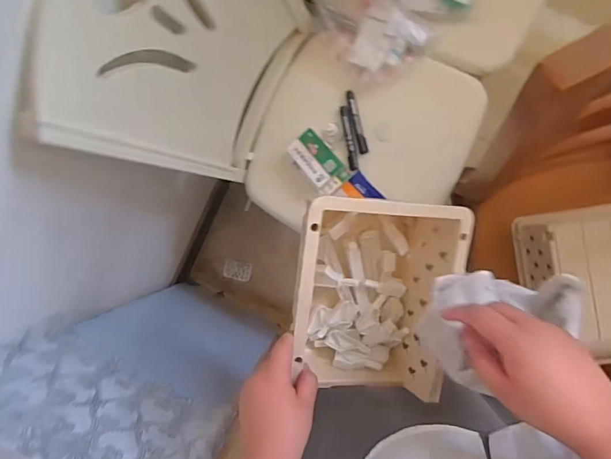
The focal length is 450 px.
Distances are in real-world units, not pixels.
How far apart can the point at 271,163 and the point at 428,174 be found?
1.102 ft

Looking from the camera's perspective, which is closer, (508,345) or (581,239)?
(508,345)

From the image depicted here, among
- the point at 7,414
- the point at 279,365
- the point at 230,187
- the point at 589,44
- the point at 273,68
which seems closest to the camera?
the point at 589,44

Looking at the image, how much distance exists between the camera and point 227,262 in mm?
1447

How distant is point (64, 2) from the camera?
1.599 ft

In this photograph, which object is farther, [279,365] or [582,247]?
[582,247]

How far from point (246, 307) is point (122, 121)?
3.199ft

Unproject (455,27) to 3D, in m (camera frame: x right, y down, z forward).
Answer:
(0.290, -0.390, 0.881)

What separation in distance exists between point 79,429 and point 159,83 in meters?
0.499

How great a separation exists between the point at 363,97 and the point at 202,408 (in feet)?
2.192

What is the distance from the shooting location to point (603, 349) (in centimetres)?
75.8

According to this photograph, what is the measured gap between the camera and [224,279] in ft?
4.781

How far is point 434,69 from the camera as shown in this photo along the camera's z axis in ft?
2.973

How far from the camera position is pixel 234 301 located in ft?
4.904

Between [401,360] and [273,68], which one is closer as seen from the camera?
[401,360]

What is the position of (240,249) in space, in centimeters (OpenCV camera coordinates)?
(-20.7, 6.4, 145.5)

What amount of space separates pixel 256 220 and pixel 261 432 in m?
1.010

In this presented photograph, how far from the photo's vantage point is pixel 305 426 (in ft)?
1.567

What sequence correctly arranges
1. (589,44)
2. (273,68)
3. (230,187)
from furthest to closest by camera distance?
(230,187), (273,68), (589,44)

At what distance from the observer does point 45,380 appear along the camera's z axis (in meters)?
0.667

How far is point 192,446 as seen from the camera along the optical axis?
0.670 m

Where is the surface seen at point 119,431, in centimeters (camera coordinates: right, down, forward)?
(-26.4, 28.5, 64.3)

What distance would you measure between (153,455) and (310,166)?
0.561 metres
